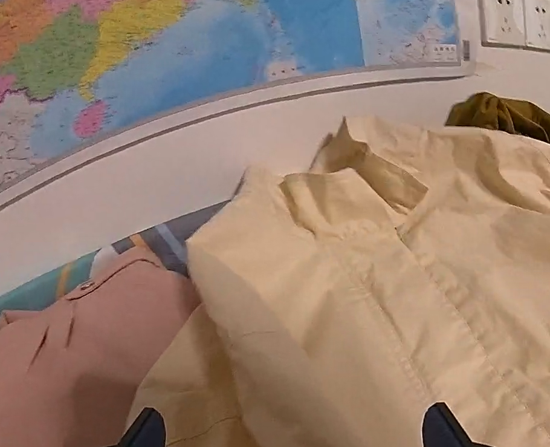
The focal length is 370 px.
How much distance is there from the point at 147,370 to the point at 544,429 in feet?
0.77

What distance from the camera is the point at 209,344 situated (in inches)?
7.97

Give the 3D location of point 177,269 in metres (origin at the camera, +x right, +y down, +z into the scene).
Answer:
(-0.096, 0.043, 0.357)

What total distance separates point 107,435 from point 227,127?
11.17 inches

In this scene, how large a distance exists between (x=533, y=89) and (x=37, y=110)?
0.61 meters

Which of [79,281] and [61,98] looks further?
[79,281]

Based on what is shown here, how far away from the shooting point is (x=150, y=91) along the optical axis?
1.041ft

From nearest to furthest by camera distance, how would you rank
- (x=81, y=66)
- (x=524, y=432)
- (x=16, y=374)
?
(x=524, y=432) < (x=16, y=374) < (x=81, y=66)

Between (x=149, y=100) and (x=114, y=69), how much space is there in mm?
47

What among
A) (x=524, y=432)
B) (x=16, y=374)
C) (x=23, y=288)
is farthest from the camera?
(x=23, y=288)

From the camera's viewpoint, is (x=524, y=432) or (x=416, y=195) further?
(x=416, y=195)

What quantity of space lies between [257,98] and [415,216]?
18.4cm

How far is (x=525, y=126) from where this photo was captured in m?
0.31

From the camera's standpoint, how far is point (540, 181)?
278mm

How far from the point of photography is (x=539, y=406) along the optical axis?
149mm

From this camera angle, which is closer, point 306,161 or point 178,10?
point 178,10

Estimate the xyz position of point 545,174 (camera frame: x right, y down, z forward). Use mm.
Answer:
(244, -61, 278)

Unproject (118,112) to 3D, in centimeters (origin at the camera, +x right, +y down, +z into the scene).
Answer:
(-14.3, -10.9, 31.6)

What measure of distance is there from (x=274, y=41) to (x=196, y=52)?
0.07 meters

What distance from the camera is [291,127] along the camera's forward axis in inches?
14.71

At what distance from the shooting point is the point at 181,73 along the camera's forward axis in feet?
1.05

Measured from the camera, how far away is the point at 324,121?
0.38m

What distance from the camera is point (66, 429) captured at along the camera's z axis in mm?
171
